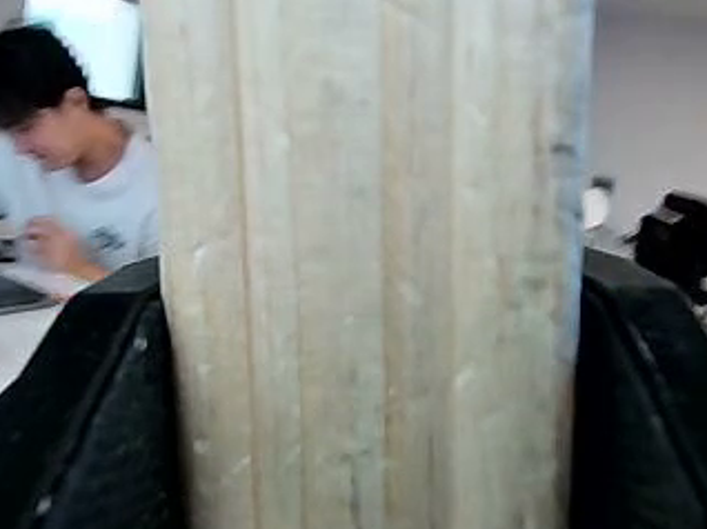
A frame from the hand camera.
Estimate the real-world distance between point (321, 281) and point (345, 41). No need to be exact. Tell me briefly.
approx 1 inch

Give me the range from the camera to point (463, 476). No need to be exact. Tell me briefly.
That's 3 inches.

Point (461, 527) — depth? No need to be exact. Tell me briefly.
Close to 3 inches.

What's the z-distance of point (321, 281) from the camera? No need to be exact. Tell me briefly.
About 3 inches from the camera.

Could you estimate how far point (236, 256) is from the camera? No need to be exact. Tell me briefly.
That's 3 inches.

Along the viewing direction, how far away is point (603, 285)? No need to be exact. Tell me briefly.
Around 3 inches.

Does point (407, 16) fall at a range of less than 2 inches from the camera?
no

